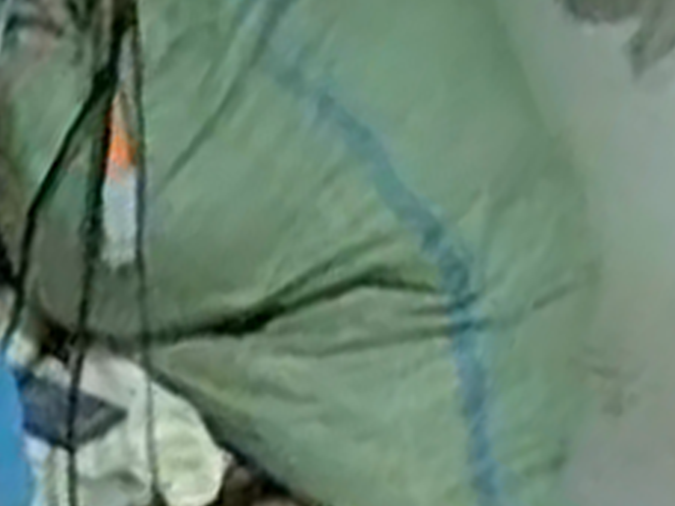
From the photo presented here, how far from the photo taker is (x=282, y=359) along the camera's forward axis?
183.5 cm

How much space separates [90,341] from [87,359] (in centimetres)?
1.9

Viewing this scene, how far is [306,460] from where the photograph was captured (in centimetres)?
185.0

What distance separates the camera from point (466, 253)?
6.372 feet

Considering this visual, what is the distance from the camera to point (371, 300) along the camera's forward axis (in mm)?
1849

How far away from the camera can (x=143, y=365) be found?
1840 mm

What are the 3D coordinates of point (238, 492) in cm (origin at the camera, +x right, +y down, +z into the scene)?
(-8.2, 19.8, 184.5)

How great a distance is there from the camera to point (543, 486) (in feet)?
6.450

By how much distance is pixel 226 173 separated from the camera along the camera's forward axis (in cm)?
177.9

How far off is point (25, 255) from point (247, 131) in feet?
0.715

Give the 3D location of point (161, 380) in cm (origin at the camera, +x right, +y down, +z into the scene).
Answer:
(-14.5, 10.4, 182.8)

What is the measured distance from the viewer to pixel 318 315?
1.836 meters

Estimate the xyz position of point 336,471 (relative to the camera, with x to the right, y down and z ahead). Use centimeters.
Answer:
(-0.1, 18.3, 185.9)

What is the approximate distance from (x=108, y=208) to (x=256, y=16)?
0.647 ft

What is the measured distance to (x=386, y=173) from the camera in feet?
6.003
